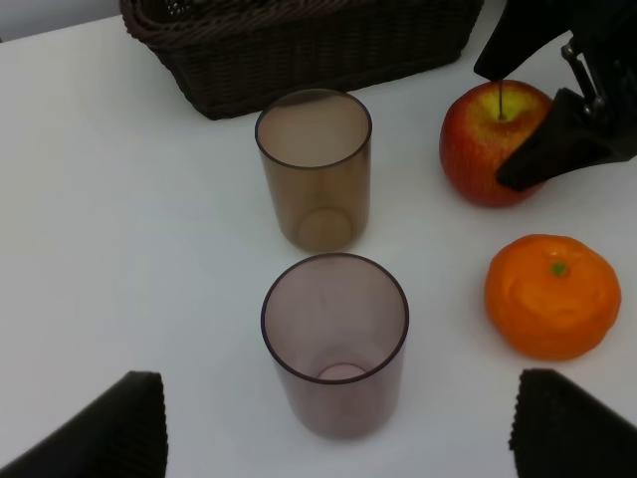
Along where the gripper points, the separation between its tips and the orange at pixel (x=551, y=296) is 18.9cm.
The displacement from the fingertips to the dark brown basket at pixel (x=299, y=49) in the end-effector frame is 2.0cm left, 3.1cm up and 38.1cm forward.
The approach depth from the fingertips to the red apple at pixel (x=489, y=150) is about 27.4cm.
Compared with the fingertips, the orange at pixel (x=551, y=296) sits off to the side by 12.1cm right.
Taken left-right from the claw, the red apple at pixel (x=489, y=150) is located 10.3cm right.
